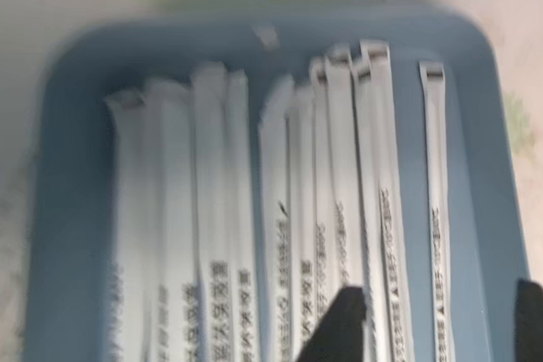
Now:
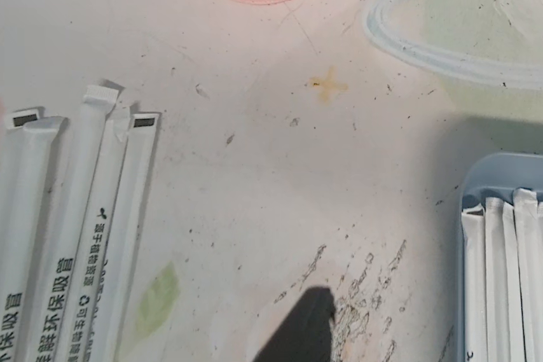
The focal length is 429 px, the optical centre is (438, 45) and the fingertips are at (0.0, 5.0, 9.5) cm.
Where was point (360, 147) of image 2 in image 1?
out of view
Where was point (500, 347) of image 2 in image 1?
[160, 250]
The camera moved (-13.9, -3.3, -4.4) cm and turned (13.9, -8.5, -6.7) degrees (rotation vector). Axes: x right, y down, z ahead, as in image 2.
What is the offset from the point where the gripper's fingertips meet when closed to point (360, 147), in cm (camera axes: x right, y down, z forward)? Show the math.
Same point in image 1: out of view, so can't triangulate
Depth ≈ 26.2 cm
Right of the camera ≈ -4.7 cm
Down from the camera ≈ 5.8 cm
From the fingertips = (right, down, depth) − fingertips = (-4.7, 5.8, 26.2) − (0.0, 5.0, 9.5) = (-4.7, 0.8, 16.7) cm
Between the fingers? no
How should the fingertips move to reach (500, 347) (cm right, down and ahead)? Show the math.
Same point in image 1: (160, 250)
Lens distortion: small
With the camera's turn undone = (160, 250) rotated by (-13.9, 8.5, 6.7) degrees = (182, 335)
Parallax in x = 182 − 500 = -318 px
Pixels from centre = 182 − 438 = -256 px
Depth = (focal length × move right − pixels from centre × move ahead) / parallax = (429 × (-13.9) − (-256) × (-4.4)) / (-318) = (-5963.1 − 1126.4) / (-318) = -7089.5 / (-318) = 22.3 cm
Right of the camera ≈ 3.2 cm
Down from the camera ≈ 14.6 cm
From the fingertips = (right, down, depth) − fingertips = (3.2, 14.6, 22.3) − (0.0, 5.0, 9.5) = (3.2, 9.6, 12.8) cm
Between the fingers? no
